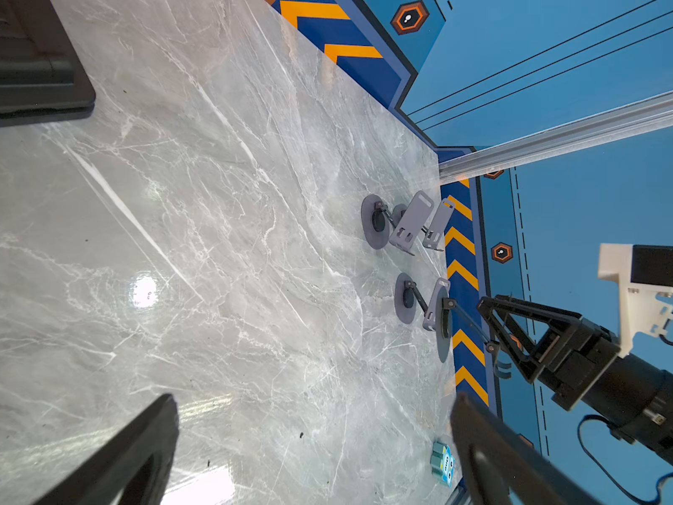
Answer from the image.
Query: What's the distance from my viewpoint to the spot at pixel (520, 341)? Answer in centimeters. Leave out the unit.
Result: 31.8
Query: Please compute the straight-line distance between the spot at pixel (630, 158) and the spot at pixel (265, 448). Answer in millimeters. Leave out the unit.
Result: 779
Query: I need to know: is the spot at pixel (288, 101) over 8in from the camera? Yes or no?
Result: yes
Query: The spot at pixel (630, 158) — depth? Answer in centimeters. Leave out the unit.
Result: 57.9
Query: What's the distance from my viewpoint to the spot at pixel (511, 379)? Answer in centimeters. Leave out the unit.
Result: 66.2
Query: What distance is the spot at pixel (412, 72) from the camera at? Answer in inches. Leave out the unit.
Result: 18.1
